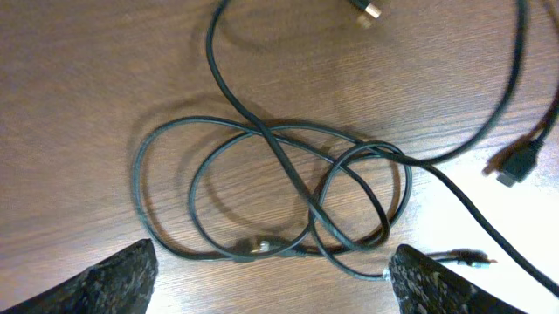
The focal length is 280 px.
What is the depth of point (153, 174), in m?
0.272
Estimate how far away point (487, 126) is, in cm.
27.0
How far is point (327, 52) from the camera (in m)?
0.257
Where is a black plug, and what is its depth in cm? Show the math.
Position in the image: (517, 167)
Edge pixels: (501, 182), (541, 142)
Apparent size = sqrt((541 - 501)^2 + (182 - 142)^2) = 57 px
Actual size: about 5.2 cm
Depth = focal length * actual size / apparent size = 280 * 5.2 / 57 = 25.5 cm
